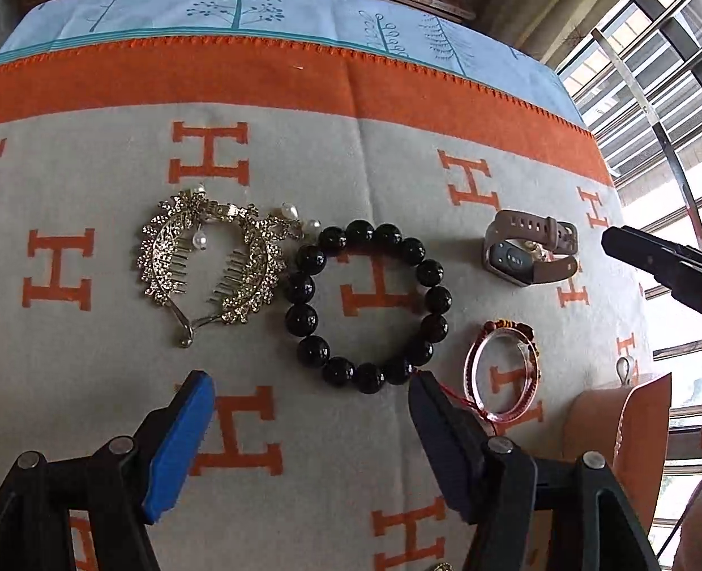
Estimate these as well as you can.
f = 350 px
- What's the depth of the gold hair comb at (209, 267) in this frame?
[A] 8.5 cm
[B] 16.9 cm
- [B] 16.9 cm
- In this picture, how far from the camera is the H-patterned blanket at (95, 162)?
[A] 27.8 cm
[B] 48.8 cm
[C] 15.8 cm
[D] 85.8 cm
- [C] 15.8 cm
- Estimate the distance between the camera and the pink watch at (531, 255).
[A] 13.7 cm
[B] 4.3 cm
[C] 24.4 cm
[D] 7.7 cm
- [C] 24.4 cm
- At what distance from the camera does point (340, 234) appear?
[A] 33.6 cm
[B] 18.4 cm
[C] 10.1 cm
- [B] 18.4 cm
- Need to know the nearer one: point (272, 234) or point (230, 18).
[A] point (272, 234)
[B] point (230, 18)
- [A] point (272, 234)
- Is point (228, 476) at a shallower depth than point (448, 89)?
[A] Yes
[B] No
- [A] Yes
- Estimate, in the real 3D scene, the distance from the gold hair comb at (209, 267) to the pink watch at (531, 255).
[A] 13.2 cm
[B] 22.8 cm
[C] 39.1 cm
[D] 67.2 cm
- [B] 22.8 cm
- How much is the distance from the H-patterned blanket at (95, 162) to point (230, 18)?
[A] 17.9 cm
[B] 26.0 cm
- [A] 17.9 cm
